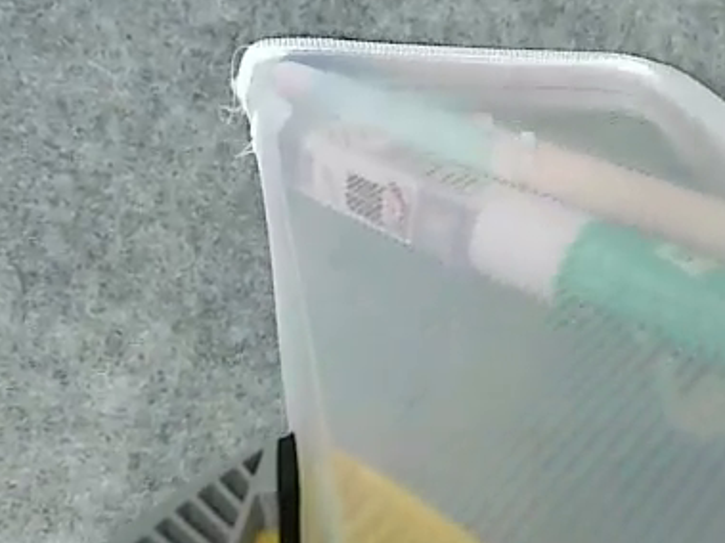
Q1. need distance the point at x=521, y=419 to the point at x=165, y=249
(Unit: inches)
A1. 4.8

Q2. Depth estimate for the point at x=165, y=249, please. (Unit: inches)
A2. 10.0

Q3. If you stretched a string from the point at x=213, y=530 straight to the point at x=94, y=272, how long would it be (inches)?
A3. 6.8

